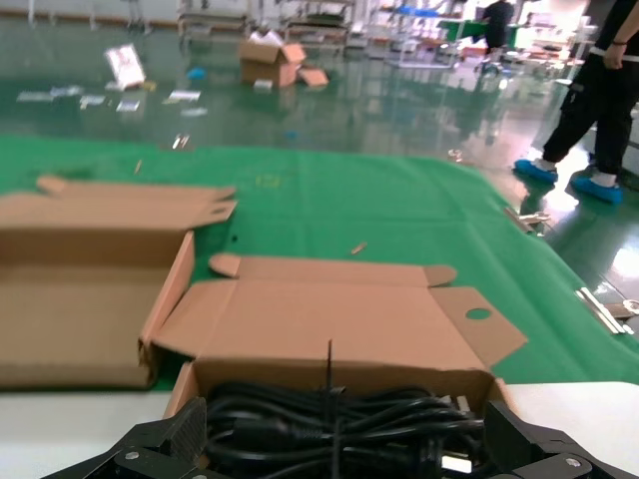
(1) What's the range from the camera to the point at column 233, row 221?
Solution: 0.59m.
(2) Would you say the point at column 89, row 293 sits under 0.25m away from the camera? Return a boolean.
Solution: false
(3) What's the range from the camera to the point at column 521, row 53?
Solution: That's 6.31m.
